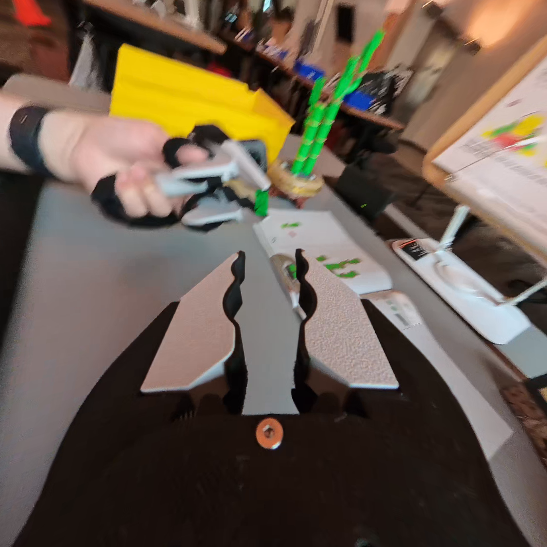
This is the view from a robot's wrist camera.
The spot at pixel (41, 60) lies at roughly 193.9 centimeters from the camera.
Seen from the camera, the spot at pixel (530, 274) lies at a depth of 261.7 centimeters.
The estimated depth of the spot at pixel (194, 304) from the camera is 9.2 centimeters.
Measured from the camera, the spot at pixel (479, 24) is 487.3 centimeters away.
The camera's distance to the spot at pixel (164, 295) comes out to 22.4 centimeters.
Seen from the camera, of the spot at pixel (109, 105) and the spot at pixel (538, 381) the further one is the spot at pixel (109, 105).
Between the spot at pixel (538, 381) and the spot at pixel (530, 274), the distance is 355.8 centimeters.
